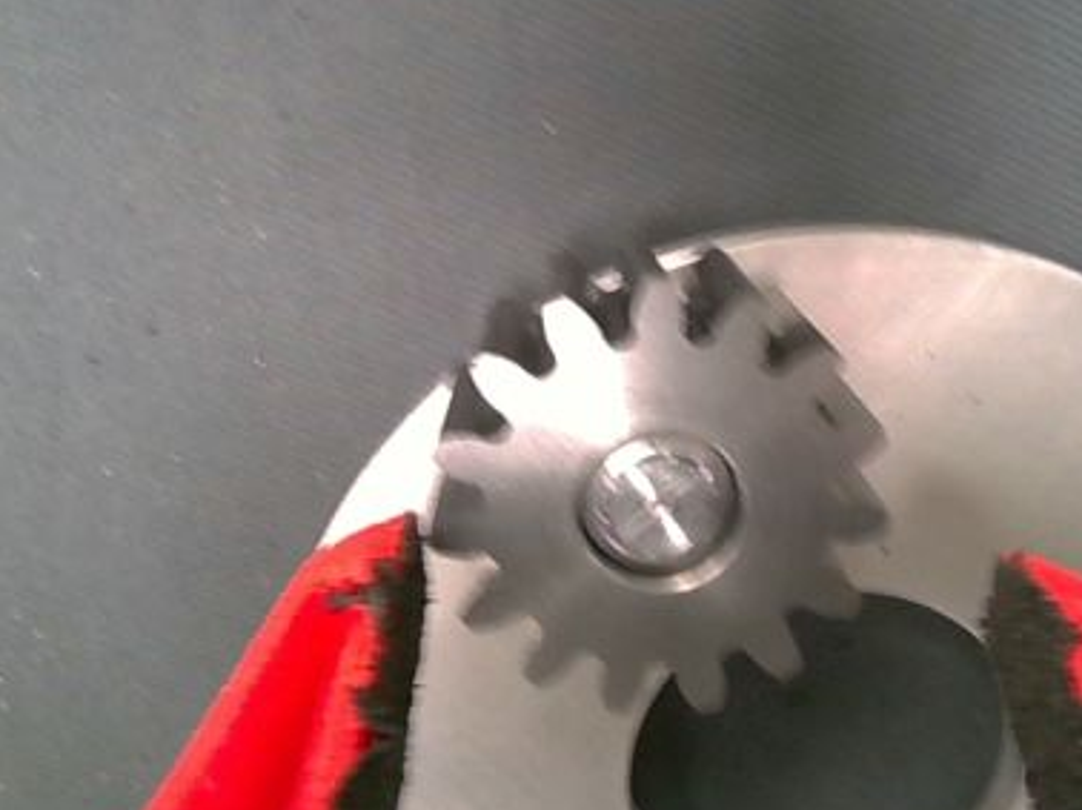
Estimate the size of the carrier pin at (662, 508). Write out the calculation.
Actual span ≈ 1.3 cm
Edges: (583, 495), (735, 520)
Span in the image = √((735 − 583)² + (520 − 495)²) = 154 px
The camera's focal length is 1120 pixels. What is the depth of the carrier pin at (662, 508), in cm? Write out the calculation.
Distance = focal length × actual span ÷ span in the image = 1120 × 1.3 ÷ 154 = 9.5 cm
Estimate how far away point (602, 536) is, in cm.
9.6
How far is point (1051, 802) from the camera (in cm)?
7.9
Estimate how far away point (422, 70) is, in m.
0.120
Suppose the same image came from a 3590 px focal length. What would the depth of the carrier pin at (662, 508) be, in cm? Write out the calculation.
Distance = focal length × actual span ÷ span in the image = 3590 × 1.3 ÷ 154 = 30.3 cm
